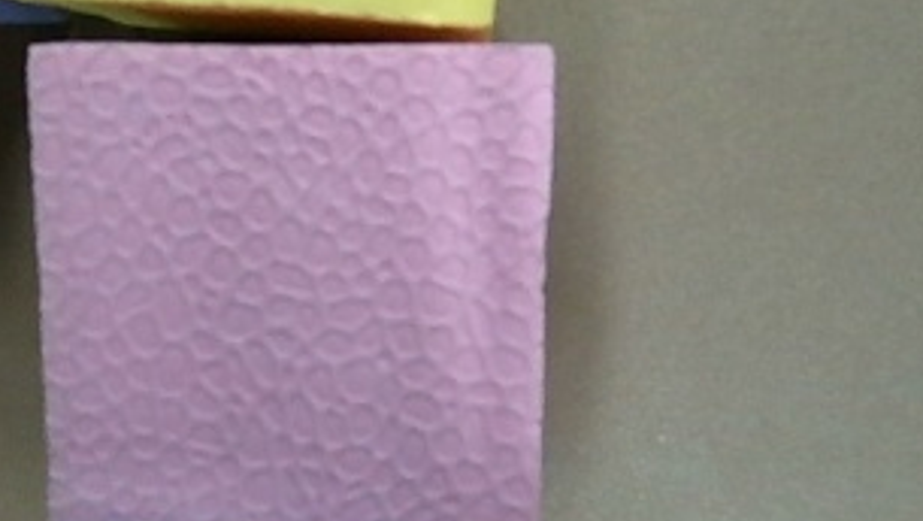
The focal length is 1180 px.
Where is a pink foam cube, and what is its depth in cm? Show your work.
Pixel: (289, 237)
Endpoints: (45, 299), (544, 303)
Apparent span = sqrt((544 - 45)^2 + (303 - 299)^2) = 499 px
True span: about 5.7 cm
Depth = focal length * true span / apparent span = 1180 * 5.7 / 499 = 13.5 cm
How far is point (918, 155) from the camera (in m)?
0.184
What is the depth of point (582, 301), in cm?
19.3
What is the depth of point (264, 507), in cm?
13.6
